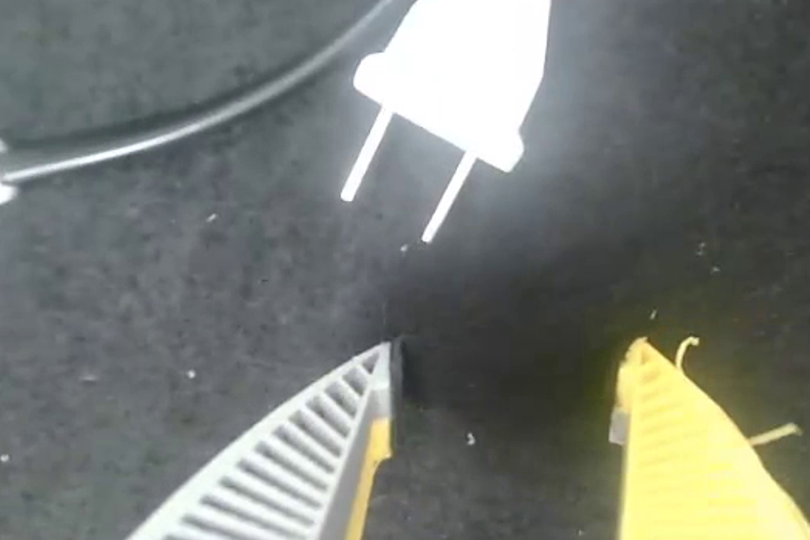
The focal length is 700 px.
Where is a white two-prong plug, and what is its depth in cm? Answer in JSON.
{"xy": [462, 68], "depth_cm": 8.8}
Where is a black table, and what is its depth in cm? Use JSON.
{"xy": [793, 138], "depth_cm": 10.5}
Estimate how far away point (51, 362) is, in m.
0.115
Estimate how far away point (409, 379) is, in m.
0.118
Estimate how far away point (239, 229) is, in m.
0.107
